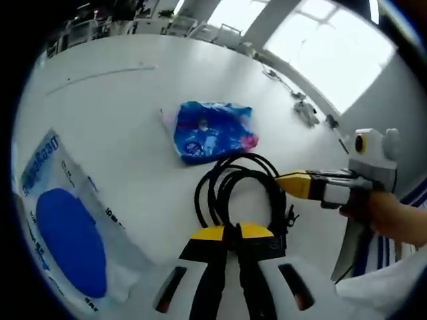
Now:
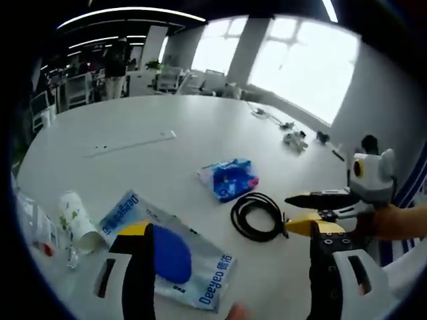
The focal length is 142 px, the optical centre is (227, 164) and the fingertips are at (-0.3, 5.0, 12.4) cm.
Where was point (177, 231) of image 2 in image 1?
[89, 208]
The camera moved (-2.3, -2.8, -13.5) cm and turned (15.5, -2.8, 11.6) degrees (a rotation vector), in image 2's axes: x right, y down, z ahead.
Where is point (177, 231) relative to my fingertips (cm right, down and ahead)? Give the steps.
Same point in image 1: (89, 208)
Lens distortion: too large to triangulate
Depth by eye ≈ 19.8 cm
Right of the camera ≈ -8.0 cm
Down from the camera ≈ 10.8 cm
From the fingertips = (right, down, depth) - fingertips = (-8.0, 10.8, 19.8) - (-0.3, 5.0, 12.4) = (-7.7, 5.8, 7.4) cm
If I closed now, would that point be between the fingertips? no
